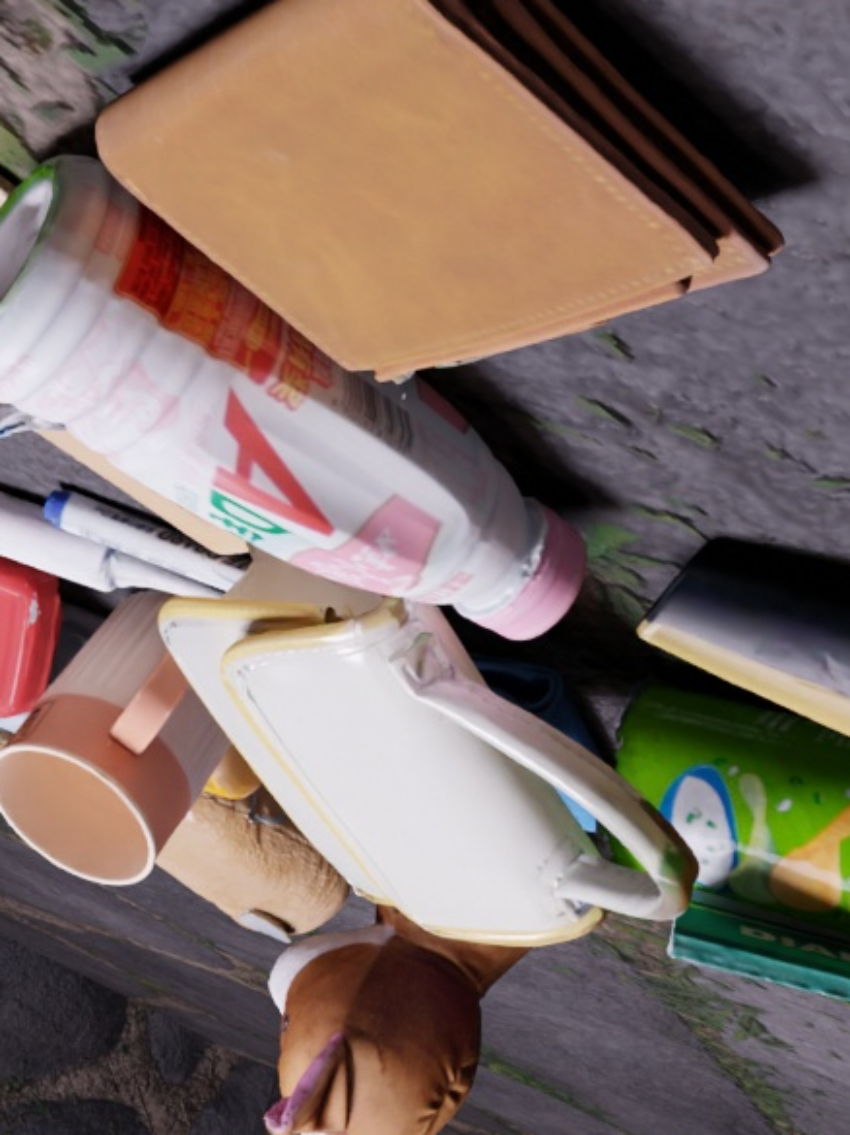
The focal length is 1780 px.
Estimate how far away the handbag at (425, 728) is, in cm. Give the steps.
Opposite edges: (254, 558), (666, 922)
Real size ≈ 18.5 cm
Size in pixels = √((666 − 254)² + (922 − 558)²) = 550 px
Distance = focal length × real size ÷ size in pixels = 1780 × 18.5 ÷ 550 = 59.9 cm
